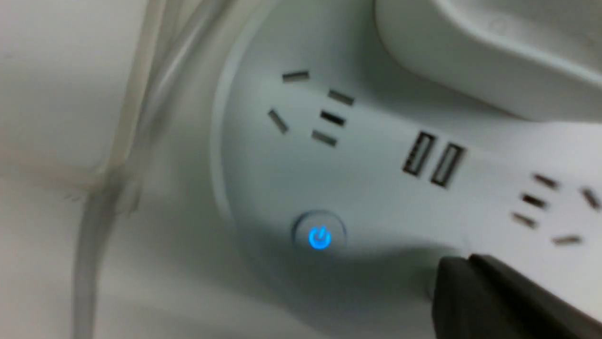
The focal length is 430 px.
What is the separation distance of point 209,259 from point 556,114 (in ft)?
0.408

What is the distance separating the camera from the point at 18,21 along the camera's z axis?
11.9cm

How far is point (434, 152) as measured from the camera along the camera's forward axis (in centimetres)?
12.3

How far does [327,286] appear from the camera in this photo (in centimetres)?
13.4

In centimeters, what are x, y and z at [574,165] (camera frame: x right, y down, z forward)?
(7.7, -0.1, 12.0)

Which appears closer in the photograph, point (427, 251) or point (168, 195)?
point (427, 251)

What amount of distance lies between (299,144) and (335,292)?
0.157 ft

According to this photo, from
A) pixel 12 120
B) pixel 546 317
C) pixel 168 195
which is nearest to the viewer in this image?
pixel 546 317

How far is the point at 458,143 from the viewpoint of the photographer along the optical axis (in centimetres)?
12.2

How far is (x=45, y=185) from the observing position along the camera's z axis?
165mm

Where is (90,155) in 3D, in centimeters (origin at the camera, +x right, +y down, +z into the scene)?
(-5.9, -0.4, 12.3)

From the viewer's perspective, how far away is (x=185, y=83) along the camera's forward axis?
0.501 feet

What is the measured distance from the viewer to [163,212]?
164 mm

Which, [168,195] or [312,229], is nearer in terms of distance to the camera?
[312,229]

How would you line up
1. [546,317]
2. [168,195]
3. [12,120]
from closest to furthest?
[546,317] → [12,120] → [168,195]

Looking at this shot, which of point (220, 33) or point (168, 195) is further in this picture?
point (168, 195)

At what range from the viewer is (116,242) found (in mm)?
168

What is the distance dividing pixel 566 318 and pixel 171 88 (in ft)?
0.429

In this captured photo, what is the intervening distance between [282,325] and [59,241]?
0.302 feet

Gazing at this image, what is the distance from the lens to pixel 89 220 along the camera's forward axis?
0.166 metres

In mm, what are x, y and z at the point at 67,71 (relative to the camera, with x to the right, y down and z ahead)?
(-64, -27, 120)

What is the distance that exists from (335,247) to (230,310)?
0.062 metres

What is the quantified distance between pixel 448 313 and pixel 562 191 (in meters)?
0.059
